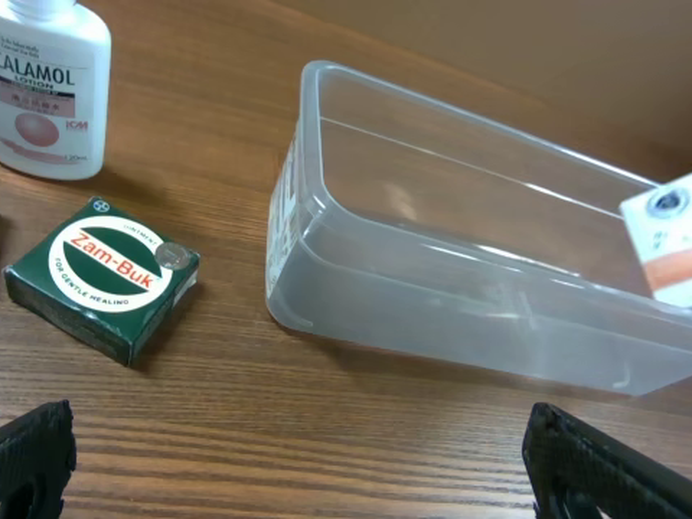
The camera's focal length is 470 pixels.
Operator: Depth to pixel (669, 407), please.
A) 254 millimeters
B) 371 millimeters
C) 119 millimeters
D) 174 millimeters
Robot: B)
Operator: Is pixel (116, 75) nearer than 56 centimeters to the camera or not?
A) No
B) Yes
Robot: B)
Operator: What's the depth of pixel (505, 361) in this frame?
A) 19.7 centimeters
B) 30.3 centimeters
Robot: B)
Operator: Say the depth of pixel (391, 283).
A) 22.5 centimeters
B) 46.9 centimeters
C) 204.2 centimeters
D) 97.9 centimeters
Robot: A)
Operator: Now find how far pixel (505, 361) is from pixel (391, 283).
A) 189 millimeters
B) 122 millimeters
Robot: B)
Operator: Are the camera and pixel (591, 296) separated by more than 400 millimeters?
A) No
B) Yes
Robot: A)
